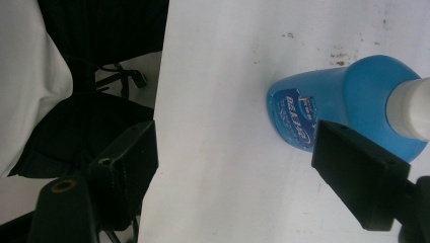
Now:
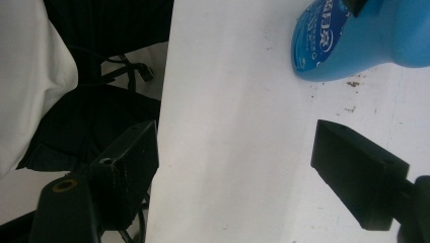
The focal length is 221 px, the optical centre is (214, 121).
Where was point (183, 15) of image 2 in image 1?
[176, 30]
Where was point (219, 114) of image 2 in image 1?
[210, 124]
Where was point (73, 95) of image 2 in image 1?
[67, 103]
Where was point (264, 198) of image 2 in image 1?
[252, 204]
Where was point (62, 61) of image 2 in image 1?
[57, 70]
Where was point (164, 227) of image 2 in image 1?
[156, 232]
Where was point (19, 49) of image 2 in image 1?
[16, 58]
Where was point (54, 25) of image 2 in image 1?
[51, 37]
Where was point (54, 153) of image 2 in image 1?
[47, 160]
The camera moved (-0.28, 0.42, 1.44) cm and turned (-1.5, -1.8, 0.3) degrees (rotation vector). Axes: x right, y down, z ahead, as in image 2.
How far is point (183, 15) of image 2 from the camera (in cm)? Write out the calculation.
Match in image 1: (176, 30)
Lens distortion: small
Without the rotation = (176, 30) rotated by (1.5, 1.8, -0.3) degrees = (182, 24)
Disparity in y = 24 - 15 = 9 px, too small to triangulate
Depth ≈ 26.4 cm
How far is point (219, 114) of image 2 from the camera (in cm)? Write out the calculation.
Match in image 1: (210, 124)
Lens distortion: small
Without the rotation = (210, 124) rotated by (1.5, 1.8, -0.3) degrees = (217, 118)
Disparity in y = 118 - 114 = 4 px, too small to triangulate
Depth ≈ 27.5 cm
